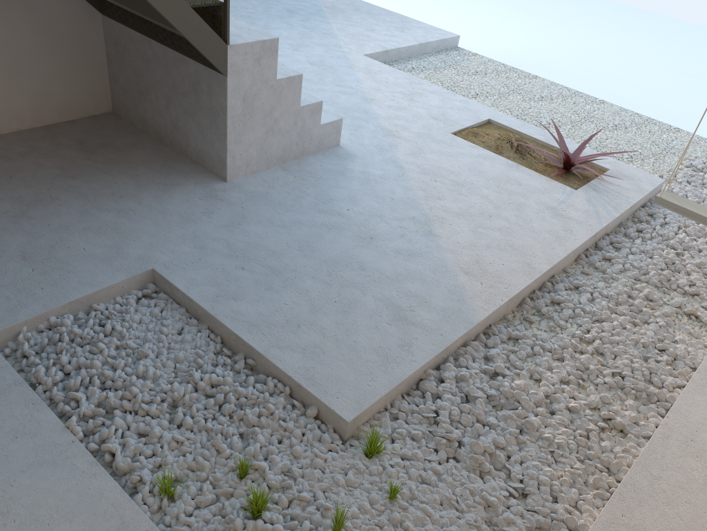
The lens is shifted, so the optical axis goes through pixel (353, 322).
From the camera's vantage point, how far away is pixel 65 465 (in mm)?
1967

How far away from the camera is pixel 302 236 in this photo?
310cm

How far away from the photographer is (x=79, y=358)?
2301 mm

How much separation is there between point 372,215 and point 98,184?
1.46m

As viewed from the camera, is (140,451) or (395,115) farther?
(395,115)

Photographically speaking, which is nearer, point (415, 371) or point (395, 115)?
point (415, 371)

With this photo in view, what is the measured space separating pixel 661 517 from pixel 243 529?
1439 mm

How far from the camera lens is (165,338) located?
8.17ft

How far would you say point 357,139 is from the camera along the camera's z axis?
412 centimetres

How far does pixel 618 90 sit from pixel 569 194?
5.65 meters

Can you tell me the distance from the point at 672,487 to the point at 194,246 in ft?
7.40

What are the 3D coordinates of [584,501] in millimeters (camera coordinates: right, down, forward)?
(826, 637, 2179)

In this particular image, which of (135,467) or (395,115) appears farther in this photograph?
(395,115)

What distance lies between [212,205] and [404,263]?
106 centimetres

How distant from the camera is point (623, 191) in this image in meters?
4.06

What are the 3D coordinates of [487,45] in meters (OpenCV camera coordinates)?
(2.06, -4.28, 9.40)

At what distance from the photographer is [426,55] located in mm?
6256

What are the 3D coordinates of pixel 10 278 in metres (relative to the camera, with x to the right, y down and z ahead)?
(-1.43, -0.18, 2.54)

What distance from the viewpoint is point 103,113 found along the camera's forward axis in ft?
12.8

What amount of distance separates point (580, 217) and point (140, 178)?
2.56m

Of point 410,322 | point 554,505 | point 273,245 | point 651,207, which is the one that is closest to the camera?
point 554,505

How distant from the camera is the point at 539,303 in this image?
10.0 feet

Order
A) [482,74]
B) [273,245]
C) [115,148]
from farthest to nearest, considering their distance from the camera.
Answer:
[482,74]
[115,148]
[273,245]
